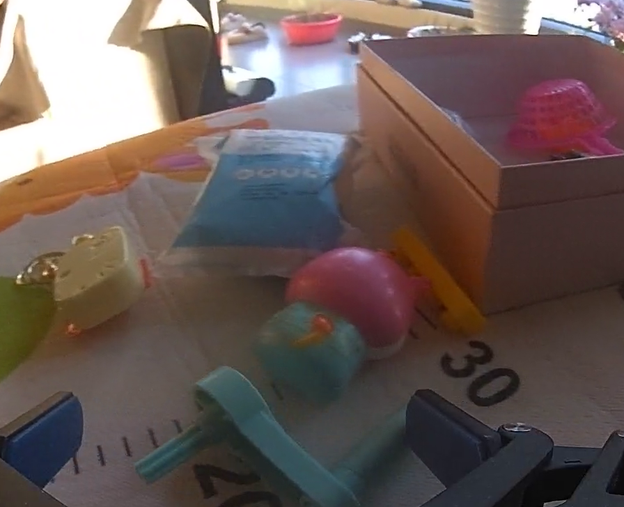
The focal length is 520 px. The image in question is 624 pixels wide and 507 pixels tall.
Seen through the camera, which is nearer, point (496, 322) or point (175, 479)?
point (175, 479)

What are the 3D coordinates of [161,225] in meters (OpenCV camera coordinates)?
(-0.086, -0.017, 0.290)

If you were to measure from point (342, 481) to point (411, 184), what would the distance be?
16.8 centimetres

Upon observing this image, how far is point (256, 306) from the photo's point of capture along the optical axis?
22.9cm

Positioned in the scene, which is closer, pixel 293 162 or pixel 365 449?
pixel 365 449

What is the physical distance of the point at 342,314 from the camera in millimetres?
184

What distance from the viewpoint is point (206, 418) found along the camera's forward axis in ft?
0.511

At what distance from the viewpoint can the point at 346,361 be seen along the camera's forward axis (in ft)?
0.577

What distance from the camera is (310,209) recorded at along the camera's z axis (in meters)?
0.222

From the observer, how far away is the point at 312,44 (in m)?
2.665

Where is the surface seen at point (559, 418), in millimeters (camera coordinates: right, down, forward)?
(92, 59, 169)

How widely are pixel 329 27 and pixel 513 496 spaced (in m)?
2.847

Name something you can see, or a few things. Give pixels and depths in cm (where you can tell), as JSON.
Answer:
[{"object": "open cardboard box", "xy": [588, 200], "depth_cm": 18.8}, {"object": "pink mesh basket", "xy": [561, 118]}, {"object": "yellow strip", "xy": [437, 278], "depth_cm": 21.5}, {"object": "cheese-shaped keychain", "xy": [96, 278], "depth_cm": 20.4}, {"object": "teal crank-shaped toy", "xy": [275, 451], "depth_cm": 14.3}, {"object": "blue packet", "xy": [267, 200], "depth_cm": 22.5}]

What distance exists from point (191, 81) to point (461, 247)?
0.784 m

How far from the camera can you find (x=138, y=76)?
81.6 cm

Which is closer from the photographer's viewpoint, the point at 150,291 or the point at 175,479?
the point at 175,479

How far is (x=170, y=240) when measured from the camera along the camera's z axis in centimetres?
27.8

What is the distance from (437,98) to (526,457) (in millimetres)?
311
